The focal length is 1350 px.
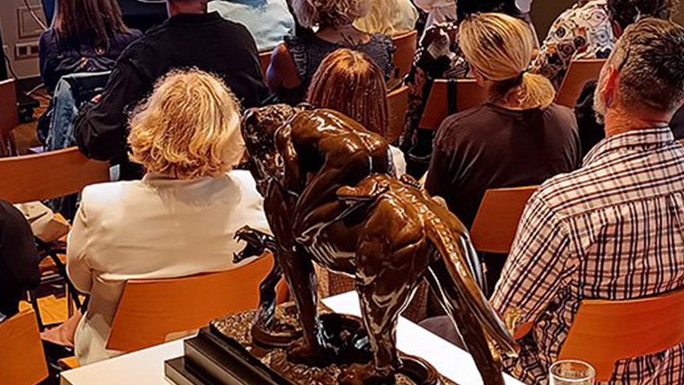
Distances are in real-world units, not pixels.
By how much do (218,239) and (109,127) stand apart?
111cm

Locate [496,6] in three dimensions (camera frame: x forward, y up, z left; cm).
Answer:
(480, 66, -54)

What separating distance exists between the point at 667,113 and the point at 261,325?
1150 millimetres

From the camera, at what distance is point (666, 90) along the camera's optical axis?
2771 mm

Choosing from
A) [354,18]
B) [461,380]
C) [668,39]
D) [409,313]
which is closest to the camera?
[461,380]

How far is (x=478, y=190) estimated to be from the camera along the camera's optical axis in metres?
3.52

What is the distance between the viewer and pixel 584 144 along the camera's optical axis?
4398 millimetres

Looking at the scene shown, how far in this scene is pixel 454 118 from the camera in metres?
3.56

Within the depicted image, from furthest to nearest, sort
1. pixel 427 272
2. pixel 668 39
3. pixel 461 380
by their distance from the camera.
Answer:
pixel 668 39 → pixel 461 380 → pixel 427 272

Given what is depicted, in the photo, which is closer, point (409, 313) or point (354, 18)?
point (409, 313)

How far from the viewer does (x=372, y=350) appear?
6.21ft

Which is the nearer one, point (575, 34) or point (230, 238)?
point (230, 238)

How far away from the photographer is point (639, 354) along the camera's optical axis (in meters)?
2.75

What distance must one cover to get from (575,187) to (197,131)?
797 millimetres

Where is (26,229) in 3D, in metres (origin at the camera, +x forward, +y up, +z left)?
(2.90, -0.08, 0.69)

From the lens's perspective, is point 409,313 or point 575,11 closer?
point 409,313

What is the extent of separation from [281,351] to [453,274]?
39 cm

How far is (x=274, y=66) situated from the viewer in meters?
4.51

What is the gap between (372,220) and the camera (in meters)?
1.72

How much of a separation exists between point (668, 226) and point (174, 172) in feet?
3.37

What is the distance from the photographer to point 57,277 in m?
4.90

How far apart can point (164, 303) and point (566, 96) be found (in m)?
2.28

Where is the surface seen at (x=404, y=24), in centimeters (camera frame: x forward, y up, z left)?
(545, 68, -25)
